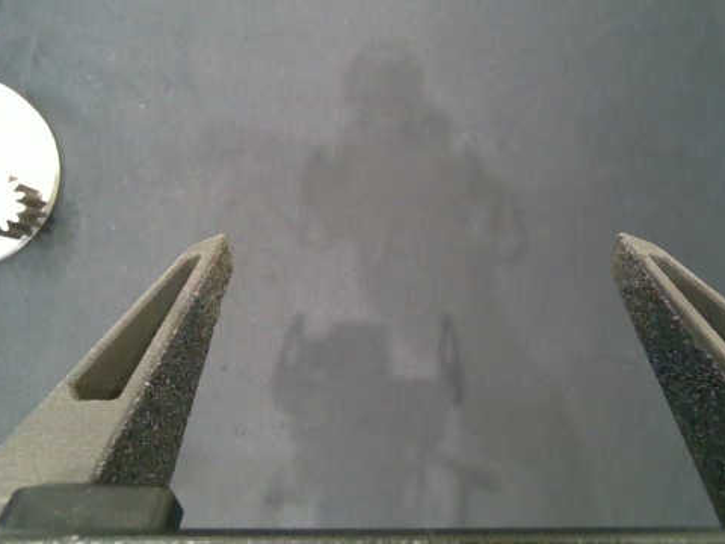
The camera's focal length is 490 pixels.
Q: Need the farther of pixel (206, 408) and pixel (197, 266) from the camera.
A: pixel (206, 408)
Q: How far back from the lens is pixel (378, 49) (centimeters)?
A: 36.7 centimetres
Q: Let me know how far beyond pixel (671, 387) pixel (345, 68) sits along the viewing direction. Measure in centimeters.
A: 26.7 centimetres
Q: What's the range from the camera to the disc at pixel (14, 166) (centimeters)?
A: 34.3 centimetres
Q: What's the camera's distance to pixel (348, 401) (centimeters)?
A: 34.7 centimetres
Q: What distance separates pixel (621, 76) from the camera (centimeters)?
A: 37.4 centimetres
